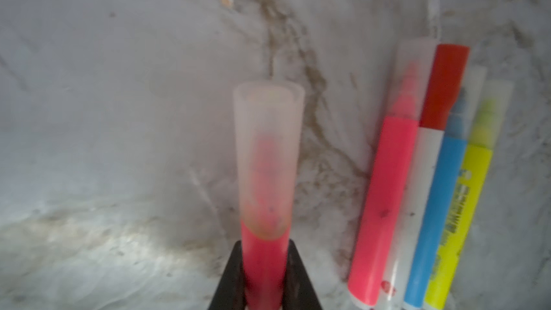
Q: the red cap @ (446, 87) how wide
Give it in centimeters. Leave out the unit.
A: 1.6
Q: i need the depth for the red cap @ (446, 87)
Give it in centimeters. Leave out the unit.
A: 10.4
